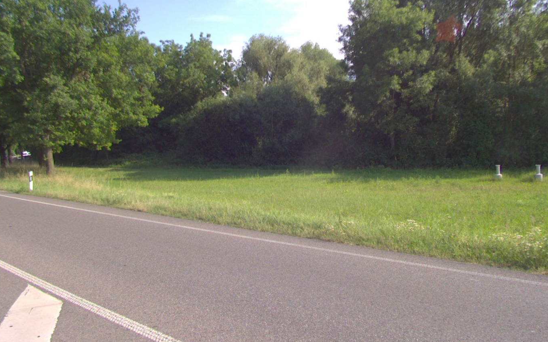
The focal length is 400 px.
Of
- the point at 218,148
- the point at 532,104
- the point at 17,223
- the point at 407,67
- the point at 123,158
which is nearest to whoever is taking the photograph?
the point at 17,223

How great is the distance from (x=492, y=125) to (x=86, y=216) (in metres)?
30.2

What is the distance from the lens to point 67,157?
67.2 meters

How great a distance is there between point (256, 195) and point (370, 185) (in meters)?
7.56

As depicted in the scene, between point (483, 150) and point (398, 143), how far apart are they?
21.8 ft

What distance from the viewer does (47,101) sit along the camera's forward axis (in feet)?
83.5

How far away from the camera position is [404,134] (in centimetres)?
3534

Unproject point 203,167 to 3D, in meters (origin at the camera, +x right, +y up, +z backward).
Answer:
(-7.74, 0.41, -43.94)

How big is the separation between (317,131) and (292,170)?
4869 mm

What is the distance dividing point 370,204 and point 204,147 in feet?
112

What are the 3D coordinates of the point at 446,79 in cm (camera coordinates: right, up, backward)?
(1429, 739, -3327)

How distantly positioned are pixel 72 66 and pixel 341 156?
23855mm

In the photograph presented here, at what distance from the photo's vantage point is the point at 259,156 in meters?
41.4

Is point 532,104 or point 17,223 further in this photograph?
point 532,104

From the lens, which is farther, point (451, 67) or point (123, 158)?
point (123, 158)

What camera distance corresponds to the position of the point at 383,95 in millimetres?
32600

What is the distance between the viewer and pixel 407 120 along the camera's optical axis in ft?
105

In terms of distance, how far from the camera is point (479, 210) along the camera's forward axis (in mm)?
12886

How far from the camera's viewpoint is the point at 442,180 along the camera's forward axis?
23477 mm

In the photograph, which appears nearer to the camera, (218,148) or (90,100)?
(90,100)

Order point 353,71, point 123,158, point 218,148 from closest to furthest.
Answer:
1. point 353,71
2. point 218,148
3. point 123,158

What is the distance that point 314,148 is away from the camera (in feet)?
129

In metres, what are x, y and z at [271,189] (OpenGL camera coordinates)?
(-0.14, -1.00, -22.25)
